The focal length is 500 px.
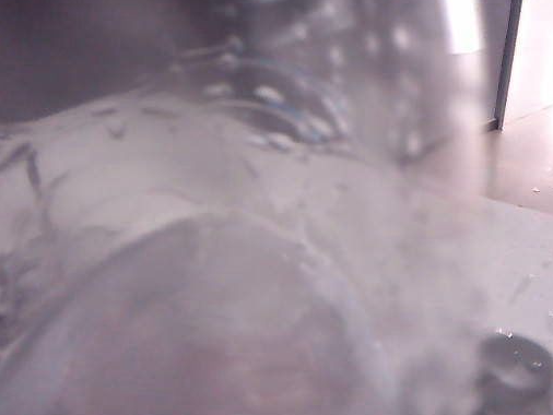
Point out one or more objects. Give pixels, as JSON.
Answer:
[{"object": "bottle", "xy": [202, 348]}]

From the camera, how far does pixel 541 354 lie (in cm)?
22.2

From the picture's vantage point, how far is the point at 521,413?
200 mm

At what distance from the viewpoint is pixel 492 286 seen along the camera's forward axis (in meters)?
0.26

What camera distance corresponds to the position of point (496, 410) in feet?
0.66

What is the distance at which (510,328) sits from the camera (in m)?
0.24

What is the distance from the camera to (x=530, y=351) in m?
0.23

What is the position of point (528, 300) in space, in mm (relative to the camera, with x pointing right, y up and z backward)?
(127, -47, -251)

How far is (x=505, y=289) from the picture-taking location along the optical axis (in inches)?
10.20

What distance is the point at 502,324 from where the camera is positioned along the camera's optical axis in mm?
239
